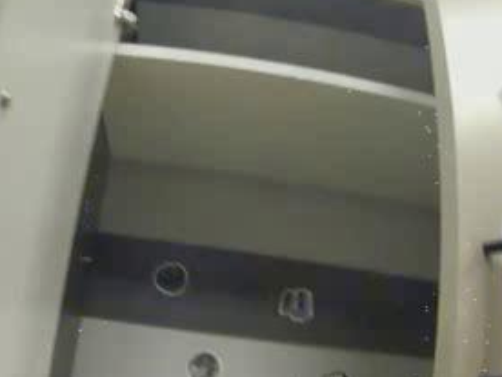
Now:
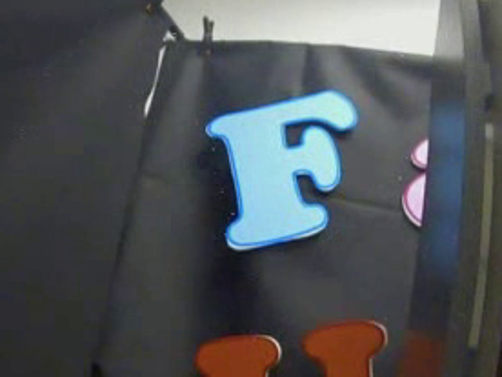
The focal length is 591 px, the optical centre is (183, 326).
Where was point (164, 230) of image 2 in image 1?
out of view
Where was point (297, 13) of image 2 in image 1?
out of view
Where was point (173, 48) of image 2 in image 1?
out of view
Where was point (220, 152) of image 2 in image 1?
out of view
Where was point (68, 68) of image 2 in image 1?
out of view
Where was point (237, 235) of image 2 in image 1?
out of view
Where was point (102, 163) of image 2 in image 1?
out of view
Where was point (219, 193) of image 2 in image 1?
out of view
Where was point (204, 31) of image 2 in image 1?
out of view
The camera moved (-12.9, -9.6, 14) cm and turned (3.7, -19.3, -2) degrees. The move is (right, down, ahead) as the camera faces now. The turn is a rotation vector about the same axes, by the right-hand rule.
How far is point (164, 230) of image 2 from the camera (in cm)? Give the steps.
Same point in image 1: out of view, so can't triangulate
Depth ≈ 106.5 cm
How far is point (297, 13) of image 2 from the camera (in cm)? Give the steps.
Same point in image 1: out of view, so can't triangulate
Depth ≈ 184.3 cm
